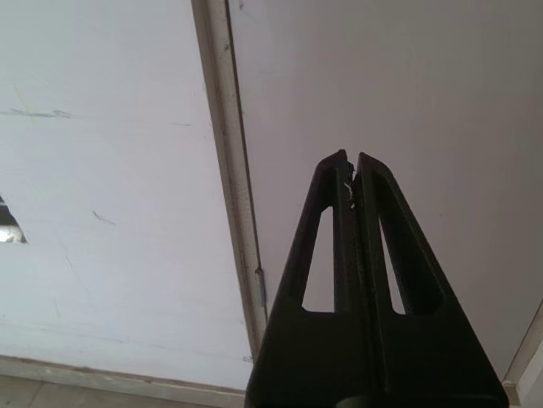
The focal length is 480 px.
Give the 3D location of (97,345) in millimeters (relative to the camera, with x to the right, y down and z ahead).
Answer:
(-397, 326, 1158)

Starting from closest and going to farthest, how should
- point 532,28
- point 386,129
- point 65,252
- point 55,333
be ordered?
point 532,28 → point 386,129 → point 65,252 → point 55,333

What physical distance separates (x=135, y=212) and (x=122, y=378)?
60.8cm

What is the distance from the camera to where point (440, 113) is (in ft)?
1.998

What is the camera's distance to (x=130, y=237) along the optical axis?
858 mm

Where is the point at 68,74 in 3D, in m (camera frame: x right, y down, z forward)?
(-0.266, -0.173, 0.654)

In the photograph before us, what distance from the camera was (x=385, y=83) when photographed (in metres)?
0.600

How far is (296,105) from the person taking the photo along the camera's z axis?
2.133 feet

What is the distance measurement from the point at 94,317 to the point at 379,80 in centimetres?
80.3

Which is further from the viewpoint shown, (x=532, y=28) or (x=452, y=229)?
(x=452, y=229)

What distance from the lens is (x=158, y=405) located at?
1231mm

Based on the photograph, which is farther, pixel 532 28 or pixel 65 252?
pixel 65 252

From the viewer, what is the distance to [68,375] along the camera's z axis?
128.0 centimetres

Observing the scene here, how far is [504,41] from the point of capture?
532mm

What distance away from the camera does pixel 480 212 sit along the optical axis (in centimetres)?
70.2

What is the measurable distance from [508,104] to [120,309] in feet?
2.716

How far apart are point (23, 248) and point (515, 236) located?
0.873m
